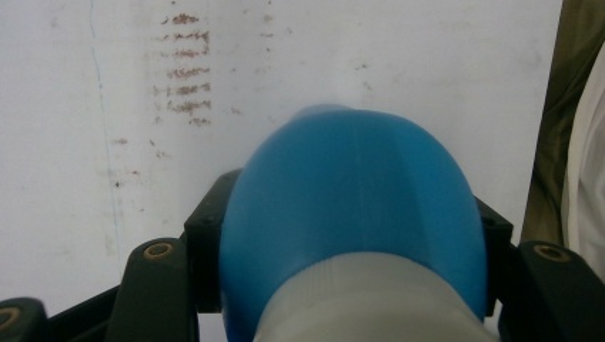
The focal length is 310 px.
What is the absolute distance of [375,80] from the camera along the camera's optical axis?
0.202 m

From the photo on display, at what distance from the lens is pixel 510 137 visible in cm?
20.7

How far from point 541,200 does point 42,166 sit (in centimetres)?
43.1

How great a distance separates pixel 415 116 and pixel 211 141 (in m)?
0.138

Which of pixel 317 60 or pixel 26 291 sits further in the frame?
pixel 26 291

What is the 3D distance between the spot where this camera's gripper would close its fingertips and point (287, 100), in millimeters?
108

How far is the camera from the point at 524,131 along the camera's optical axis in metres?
0.206

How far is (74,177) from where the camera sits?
0.713ft

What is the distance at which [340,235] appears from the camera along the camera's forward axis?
0.066 m

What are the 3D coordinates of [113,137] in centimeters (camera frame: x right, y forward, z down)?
(-13.0, 21.1, -2.4)

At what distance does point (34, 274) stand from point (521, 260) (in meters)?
0.307

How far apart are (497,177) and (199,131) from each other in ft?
0.677

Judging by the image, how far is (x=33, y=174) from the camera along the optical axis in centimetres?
21.8

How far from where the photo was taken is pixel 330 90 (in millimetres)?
203

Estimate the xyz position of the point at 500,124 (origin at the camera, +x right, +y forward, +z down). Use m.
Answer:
(0.132, 0.205, -0.032)

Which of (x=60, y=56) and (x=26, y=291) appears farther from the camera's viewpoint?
(x=26, y=291)

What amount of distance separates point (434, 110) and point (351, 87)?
57mm

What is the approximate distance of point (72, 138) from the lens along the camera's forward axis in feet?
0.696

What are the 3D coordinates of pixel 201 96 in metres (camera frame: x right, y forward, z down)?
(-0.067, 0.205, -0.050)

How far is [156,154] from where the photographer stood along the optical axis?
21.3 centimetres

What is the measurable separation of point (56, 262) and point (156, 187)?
10.1 cm

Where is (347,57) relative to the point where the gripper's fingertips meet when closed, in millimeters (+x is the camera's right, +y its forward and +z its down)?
(19, 86, -81)

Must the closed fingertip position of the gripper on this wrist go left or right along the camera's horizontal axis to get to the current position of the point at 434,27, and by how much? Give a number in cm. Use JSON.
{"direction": "right", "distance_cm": 7.4}

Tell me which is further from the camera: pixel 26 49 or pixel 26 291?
pixel 26 291

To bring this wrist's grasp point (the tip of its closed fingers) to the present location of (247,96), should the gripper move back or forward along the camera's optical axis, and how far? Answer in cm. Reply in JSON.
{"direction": "forward", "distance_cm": 9.1}
